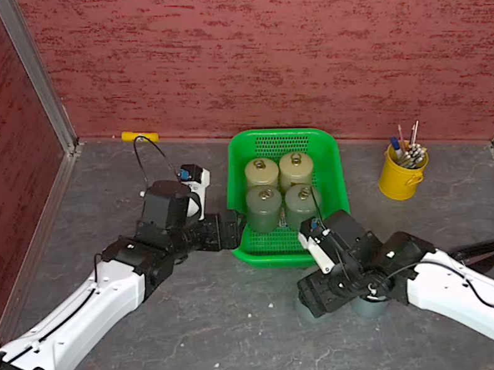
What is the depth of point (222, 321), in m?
0.914
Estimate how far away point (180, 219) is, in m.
0.668
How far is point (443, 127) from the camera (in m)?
1.237
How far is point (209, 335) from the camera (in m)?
0.898
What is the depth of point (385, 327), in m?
0.912
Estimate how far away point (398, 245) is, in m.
0.583
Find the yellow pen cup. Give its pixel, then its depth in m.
(396, 181), 1.061 m
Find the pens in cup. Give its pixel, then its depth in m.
(411, 155), 0.976 m
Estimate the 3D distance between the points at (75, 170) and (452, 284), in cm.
99.9
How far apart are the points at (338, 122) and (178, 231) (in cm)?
66.3
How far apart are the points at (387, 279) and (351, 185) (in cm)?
61.1
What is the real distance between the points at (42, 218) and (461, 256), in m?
1.005
